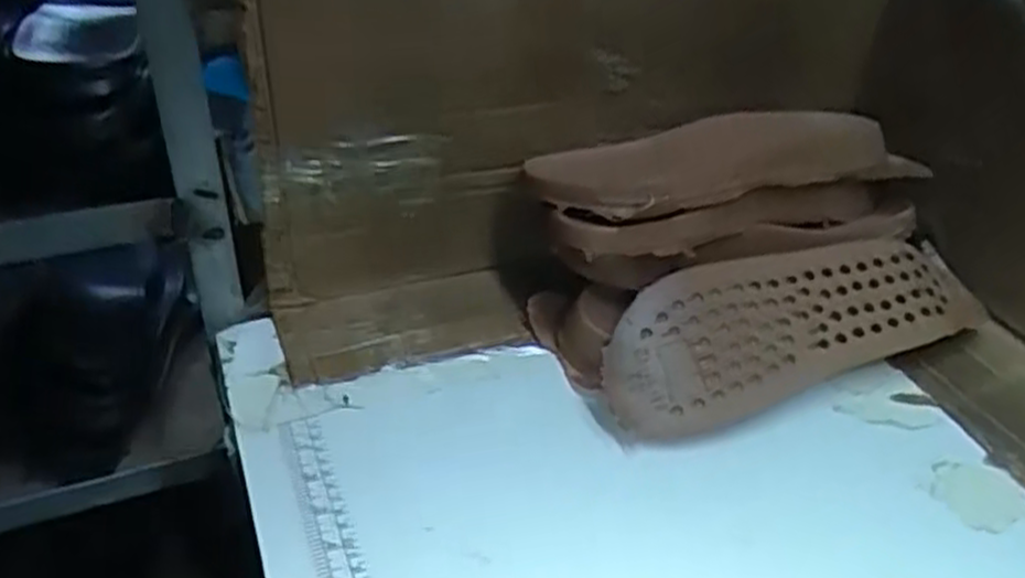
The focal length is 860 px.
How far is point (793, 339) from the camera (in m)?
0.59
